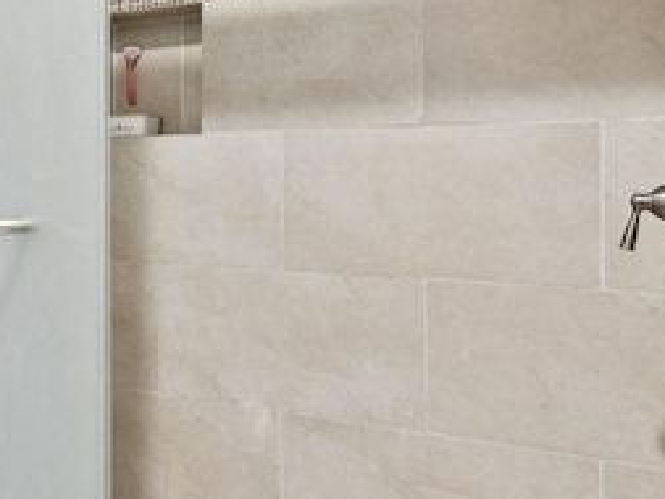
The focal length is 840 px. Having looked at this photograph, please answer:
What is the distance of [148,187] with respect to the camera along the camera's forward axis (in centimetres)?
164

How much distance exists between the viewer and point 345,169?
4.90 ft

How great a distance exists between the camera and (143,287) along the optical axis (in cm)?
167

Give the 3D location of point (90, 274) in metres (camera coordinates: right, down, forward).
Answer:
(-0.28, 0.03, 0.95)

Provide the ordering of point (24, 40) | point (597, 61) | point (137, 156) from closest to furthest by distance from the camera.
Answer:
point (24, 40) → point (597, 61) → point (137, 156)

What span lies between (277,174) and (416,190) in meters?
0.26

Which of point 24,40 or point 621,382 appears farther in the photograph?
point 621,382

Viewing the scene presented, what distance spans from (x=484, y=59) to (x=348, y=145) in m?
0.27

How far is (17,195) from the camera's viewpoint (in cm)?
95

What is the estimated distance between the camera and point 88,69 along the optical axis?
913 millimetres

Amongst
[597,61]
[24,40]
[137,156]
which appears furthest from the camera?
[137,156]

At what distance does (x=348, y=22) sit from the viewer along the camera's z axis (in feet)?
4.90

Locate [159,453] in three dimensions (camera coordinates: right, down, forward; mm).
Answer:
(-355, 410, 1694)

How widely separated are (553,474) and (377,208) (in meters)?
0.49

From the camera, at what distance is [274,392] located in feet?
5.19

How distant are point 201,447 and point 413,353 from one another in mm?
476

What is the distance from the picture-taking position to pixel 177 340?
5.41 feet

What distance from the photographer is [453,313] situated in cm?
145

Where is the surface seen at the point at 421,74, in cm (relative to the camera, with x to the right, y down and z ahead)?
(15, -30, 146)

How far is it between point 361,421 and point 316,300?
0.73 ft

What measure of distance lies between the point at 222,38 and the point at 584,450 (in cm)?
94

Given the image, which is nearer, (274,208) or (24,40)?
(24,40)
